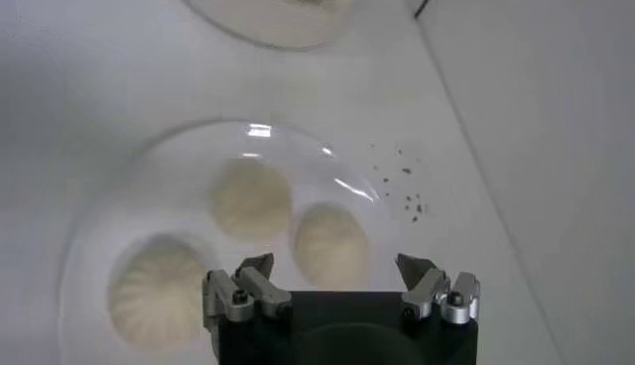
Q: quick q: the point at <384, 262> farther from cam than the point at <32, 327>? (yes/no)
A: yes
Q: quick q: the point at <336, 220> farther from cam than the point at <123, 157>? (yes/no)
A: yes
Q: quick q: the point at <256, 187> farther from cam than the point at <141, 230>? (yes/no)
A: yes
